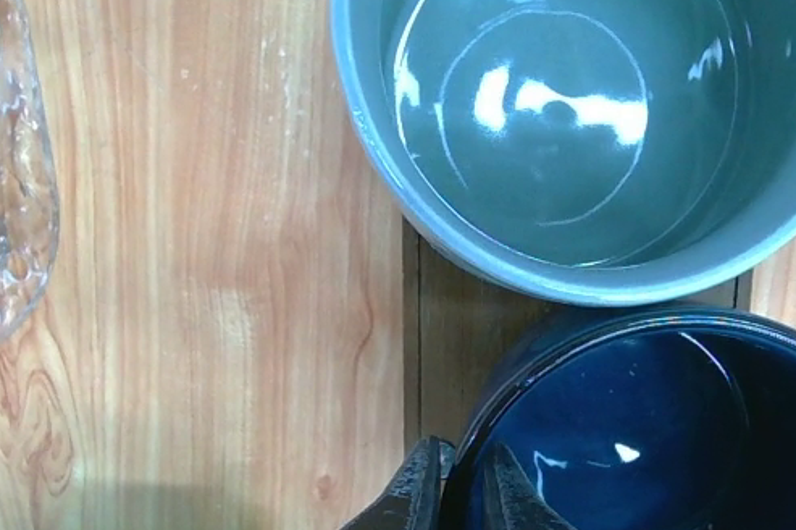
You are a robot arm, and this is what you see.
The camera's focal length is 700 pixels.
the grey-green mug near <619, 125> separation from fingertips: 4.6 inches
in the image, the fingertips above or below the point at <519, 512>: above
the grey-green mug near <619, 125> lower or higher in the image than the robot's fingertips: higher
